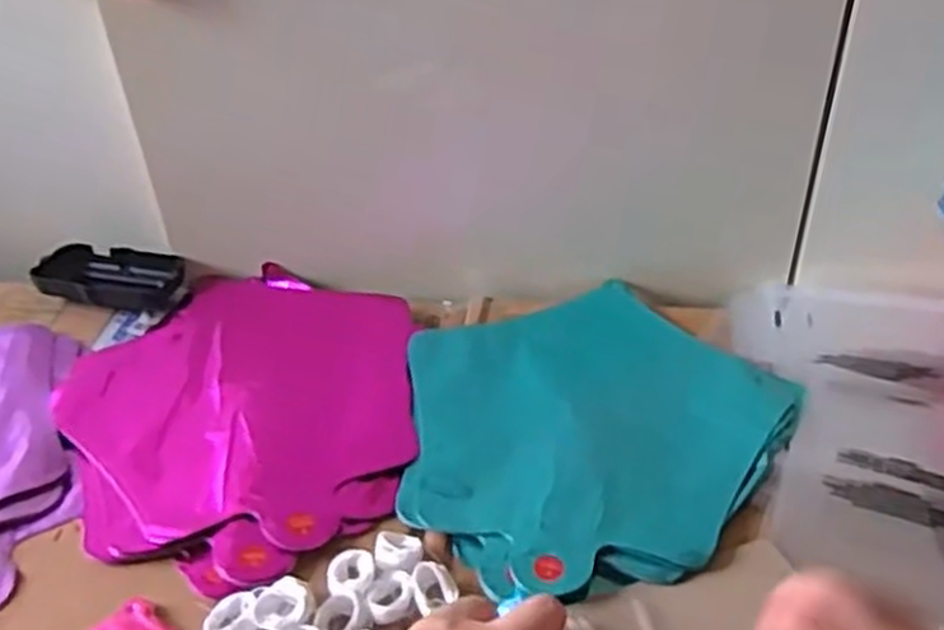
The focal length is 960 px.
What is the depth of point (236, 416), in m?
0.610
